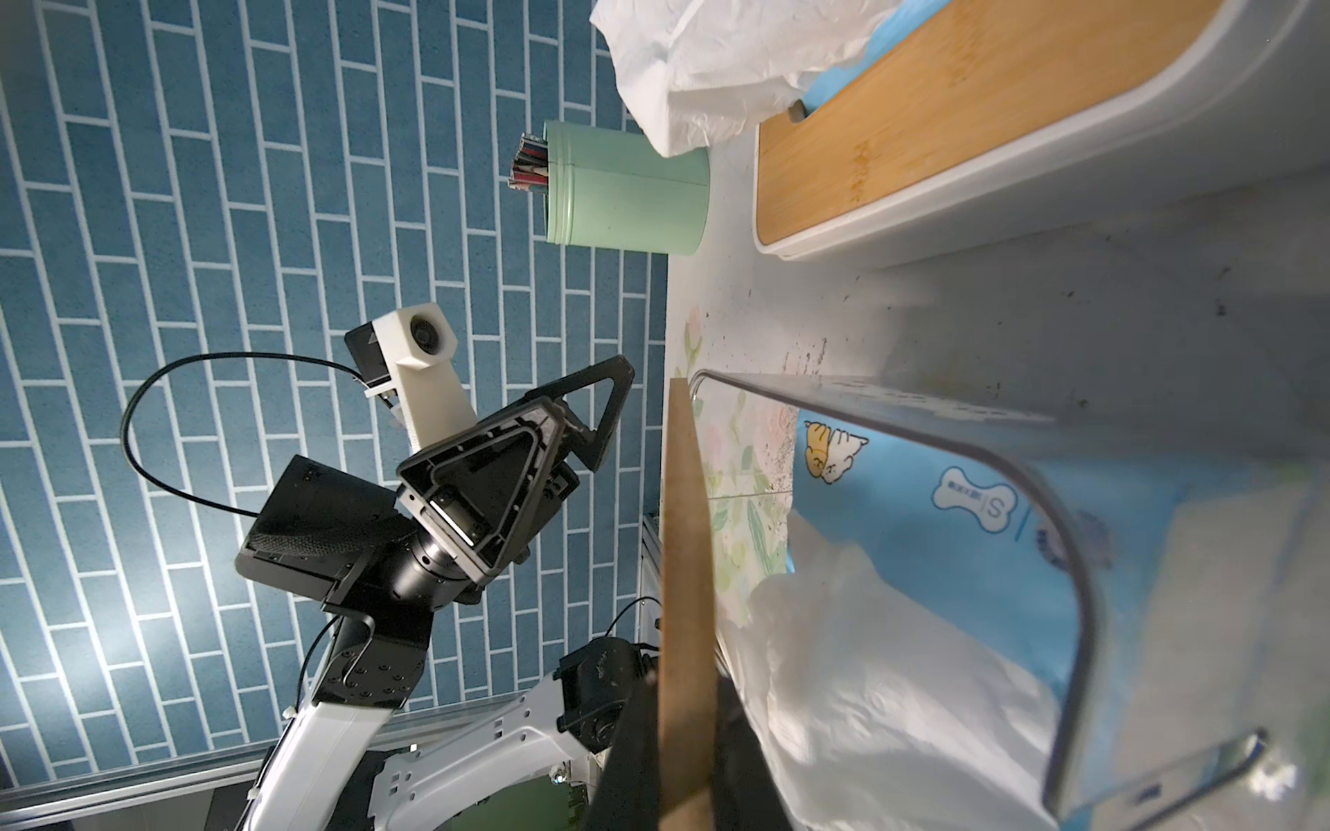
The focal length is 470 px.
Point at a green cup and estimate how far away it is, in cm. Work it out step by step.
Pixel: (625, 197)
Endpoints: (549, 182), (708, 196)
Size in the image = √((708 - 549)² + (196 - 182)²) = 160 px
True size ≈ 15.3 cm
Distance = focal length × true size / size in the image = 470 × 15.3 / 160 = 44.9 cm
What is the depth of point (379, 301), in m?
0.579
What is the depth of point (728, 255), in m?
0.435
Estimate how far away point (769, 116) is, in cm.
19.9
